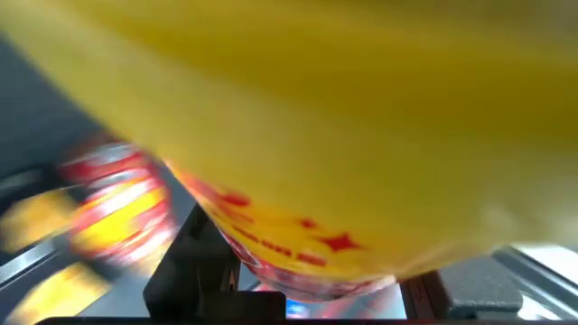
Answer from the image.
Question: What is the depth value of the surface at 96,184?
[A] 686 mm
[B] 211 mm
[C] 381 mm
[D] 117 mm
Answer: C

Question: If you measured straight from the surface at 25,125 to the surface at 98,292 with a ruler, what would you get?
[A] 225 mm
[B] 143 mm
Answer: A

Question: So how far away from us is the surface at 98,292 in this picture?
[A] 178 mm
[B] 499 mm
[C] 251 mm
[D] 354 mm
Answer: D

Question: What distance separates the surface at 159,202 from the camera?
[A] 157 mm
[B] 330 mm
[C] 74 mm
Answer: B

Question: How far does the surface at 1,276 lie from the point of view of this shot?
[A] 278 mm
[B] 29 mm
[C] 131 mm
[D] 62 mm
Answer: A

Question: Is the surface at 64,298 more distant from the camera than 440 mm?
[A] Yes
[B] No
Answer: B

